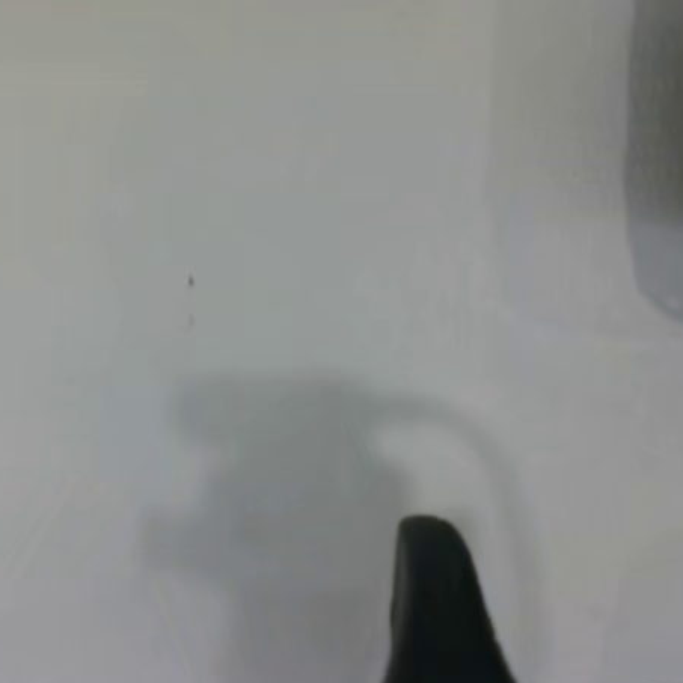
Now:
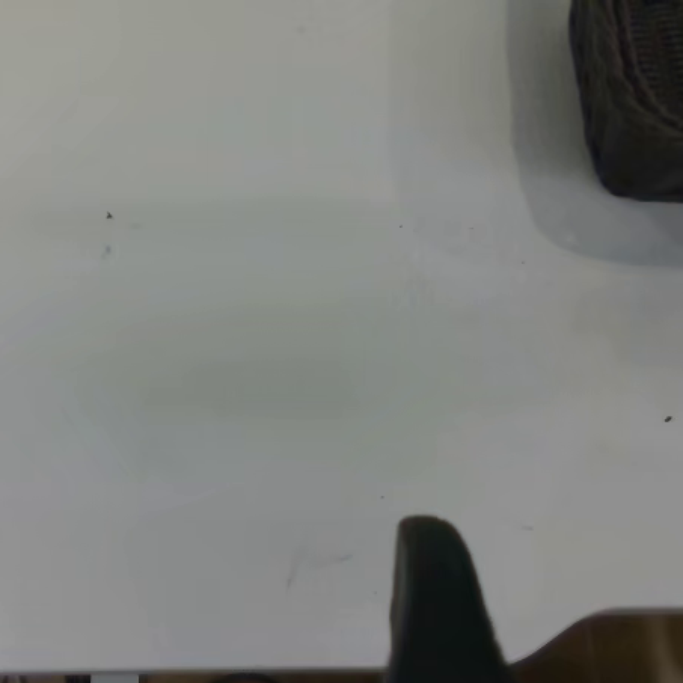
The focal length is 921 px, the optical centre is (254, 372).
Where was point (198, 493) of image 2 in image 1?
[279, 571]
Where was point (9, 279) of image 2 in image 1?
[94, 348]
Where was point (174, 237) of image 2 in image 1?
[253, 300]
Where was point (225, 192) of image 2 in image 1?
[305, 246]
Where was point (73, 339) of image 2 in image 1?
[158, 414]
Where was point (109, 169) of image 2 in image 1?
[185, 220]
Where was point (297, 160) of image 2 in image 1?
[383, 206]
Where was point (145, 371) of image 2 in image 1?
[228, 448]
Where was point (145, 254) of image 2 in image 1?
[225, 320]
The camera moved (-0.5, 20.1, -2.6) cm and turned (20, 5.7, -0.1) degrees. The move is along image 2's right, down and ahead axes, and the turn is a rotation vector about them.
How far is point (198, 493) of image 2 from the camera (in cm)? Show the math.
In image 1: (279, 571)
Lens distortion: small
Without the rotation = (279, 571) rotated by (-20, -5.7, 0.1) degrees = (182, 953)
Shift in y = 953 - 493 = 460 px
Pixels from centre = 953 - 372 = 581 px
Depth = (focal length · move down - pixels from centre · move ahead) / shift = (921 · 20.1 - 581 · (-2.6)) / 460 = (18512.1 - (-1510.6)) / 460 = 20022.7 / 460 = 43.5 cm
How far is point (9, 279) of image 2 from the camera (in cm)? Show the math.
In image 1: (94, 348)
Lens distortion: small
Without the rotation = (94, 348) rotated by (-20, -5.7, 0.1) degrees = (-15, 684)
Shift in y = 684 - 279 = 405 px
Pixels from centre = 684 - 372 = 312 px
Depth = (focal length · move down - pixels from centre · move ahead) / shift = (921 · 20.1 - 312 · (-2.6)) / 405 = (18512.1 - (-811.2)) / 405 = 19323.3 / 405 = 47.7 cm
